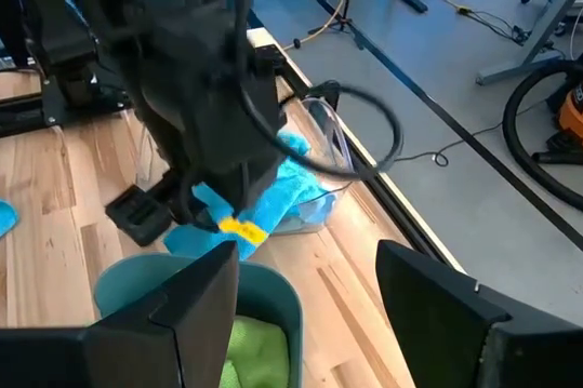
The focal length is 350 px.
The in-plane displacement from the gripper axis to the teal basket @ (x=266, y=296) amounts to 24 millimeters left and 161 millimeters down.
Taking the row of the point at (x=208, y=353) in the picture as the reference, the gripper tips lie above it.
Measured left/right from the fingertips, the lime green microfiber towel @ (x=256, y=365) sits 31 millimeters left.
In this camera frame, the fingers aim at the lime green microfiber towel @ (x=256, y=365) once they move down.
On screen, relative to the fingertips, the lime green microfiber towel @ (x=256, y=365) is lower.
